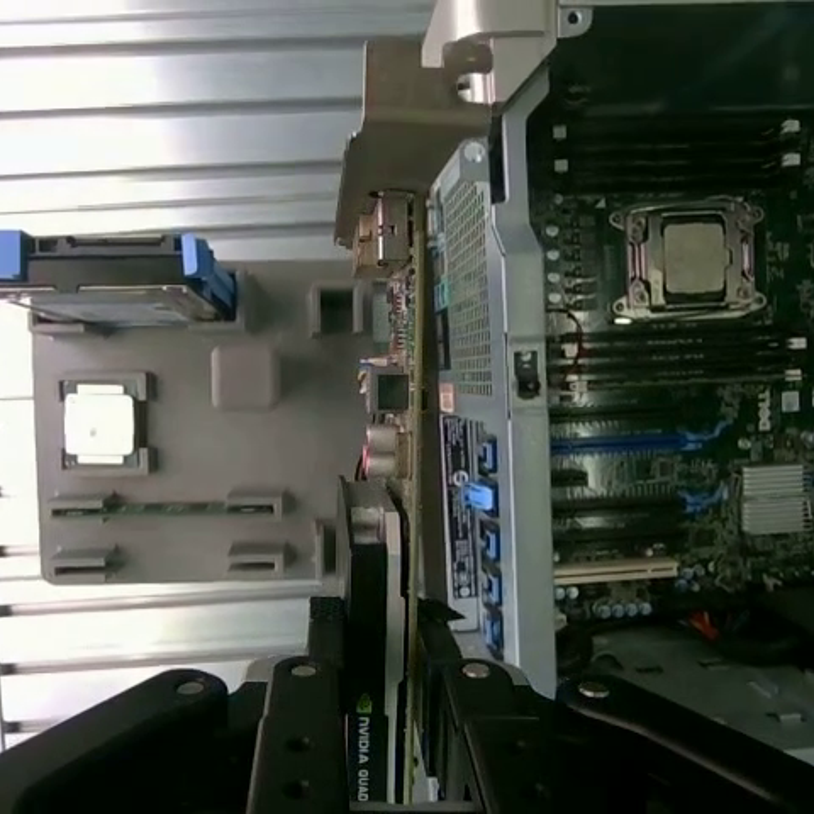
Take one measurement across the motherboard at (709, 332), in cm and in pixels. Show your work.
Physical size ≈ 30.7 cm
Edges: (709, 117), (709, 590)
Size in the image = 590 - 117 = 473 px
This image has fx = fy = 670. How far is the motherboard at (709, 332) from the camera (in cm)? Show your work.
Distance = focal length × physical size / size in the image = 670 × 30.7 / 473 = 43.5 cm
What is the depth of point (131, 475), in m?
0.43
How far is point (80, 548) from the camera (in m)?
0.44
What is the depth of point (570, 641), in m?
0.39
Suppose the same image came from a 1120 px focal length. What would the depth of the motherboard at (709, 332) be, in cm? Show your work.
Distance = focal length × physical size / size in the image = 1120 × 30.7 / 473 = 72.7 cm
